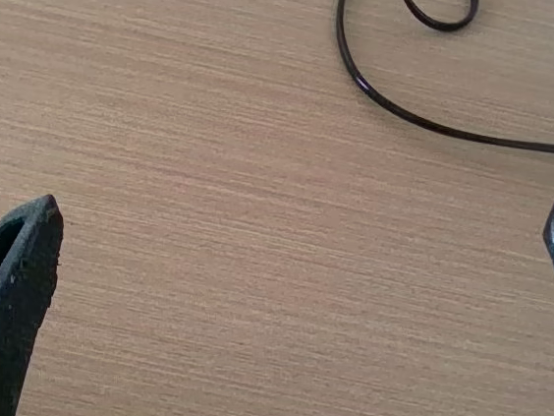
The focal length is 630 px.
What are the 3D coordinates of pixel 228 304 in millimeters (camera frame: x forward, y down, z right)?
(239, 37, -19)

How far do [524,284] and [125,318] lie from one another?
0.16m

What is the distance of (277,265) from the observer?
0.819 feet

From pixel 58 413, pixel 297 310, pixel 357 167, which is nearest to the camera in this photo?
pixel 58 413

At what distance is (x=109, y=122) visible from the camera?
27.2cm

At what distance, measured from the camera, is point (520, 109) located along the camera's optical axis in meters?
0.31

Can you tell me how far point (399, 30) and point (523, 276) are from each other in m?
0.14

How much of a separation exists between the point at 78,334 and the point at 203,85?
12.5 cm

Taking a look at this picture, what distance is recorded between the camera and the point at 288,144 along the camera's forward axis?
0.915 ft

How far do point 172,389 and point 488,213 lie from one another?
0.15m

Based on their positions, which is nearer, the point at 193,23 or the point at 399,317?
the point at 399,317

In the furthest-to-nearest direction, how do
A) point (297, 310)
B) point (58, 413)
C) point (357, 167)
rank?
point (357, 167) → point (297, 310) → point (58, 413)

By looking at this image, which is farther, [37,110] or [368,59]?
[368,59]

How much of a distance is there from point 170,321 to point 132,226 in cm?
4.2

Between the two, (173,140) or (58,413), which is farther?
(173,140)

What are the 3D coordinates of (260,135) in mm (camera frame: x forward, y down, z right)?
(279, -31, -7)

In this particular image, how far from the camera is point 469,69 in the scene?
1.031 feet

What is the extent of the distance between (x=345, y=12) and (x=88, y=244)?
0.17 m

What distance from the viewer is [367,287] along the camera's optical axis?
0.25 metres

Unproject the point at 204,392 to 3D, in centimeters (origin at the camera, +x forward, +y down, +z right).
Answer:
(22.1, 6.6, -2.6)

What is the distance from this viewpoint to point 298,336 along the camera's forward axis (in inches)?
9.31

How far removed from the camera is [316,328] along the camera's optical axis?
239mm

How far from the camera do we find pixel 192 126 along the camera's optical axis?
277 mm
